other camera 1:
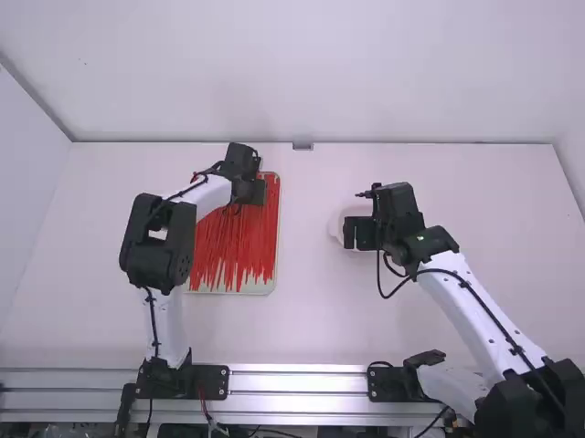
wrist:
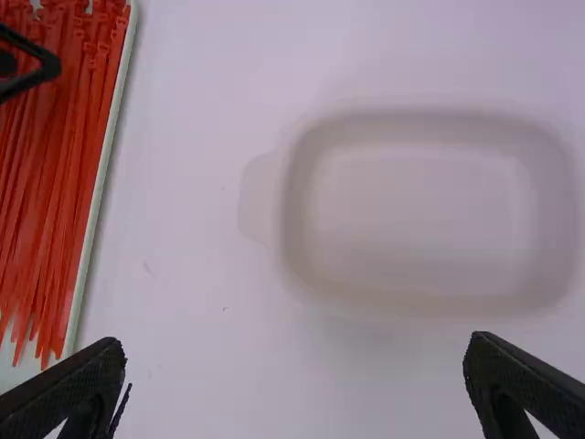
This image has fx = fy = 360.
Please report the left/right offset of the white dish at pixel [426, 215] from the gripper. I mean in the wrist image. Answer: Right 9.5cm.
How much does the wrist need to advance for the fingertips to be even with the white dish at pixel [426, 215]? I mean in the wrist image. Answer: About 16.8cm.
